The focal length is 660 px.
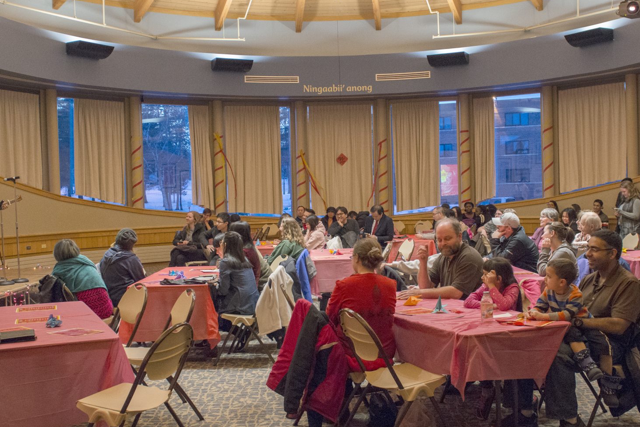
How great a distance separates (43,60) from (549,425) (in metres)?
10.8

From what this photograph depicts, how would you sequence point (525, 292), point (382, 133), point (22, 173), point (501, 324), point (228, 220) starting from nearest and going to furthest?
1. point (501, 324)
2. point (525, 292)
3. point (228, 220)
4. point (22, 173)
5. point (382, 133)

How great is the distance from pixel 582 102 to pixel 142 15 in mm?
9208

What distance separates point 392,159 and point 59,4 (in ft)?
25.2

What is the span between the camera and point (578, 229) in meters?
10.5

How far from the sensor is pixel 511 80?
1348 cm

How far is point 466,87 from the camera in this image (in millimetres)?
13922

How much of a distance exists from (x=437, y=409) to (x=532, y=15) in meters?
11.8

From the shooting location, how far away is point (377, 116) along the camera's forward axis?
15.3 meters

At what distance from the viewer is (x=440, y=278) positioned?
512cm

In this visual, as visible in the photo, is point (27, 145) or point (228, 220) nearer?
point (228, 220)

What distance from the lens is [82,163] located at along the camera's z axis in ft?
45.1

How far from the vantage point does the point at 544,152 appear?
14.4 metres

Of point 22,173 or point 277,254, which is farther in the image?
point 22,173

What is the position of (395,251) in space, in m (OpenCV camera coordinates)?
(1.13, 0.57, 9.89)

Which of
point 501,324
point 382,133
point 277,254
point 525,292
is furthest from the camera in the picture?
point 382,133

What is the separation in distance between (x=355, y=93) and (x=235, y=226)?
8.54 meters

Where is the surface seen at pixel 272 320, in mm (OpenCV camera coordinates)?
(-416, 933, 5814)

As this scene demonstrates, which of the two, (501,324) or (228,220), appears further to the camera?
(228,220)

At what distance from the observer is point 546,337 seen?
3.75m

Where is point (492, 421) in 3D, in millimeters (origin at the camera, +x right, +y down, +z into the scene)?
(1135, 1366, 4387)

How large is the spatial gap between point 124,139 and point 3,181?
404cm

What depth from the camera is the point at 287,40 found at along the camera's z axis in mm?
14588
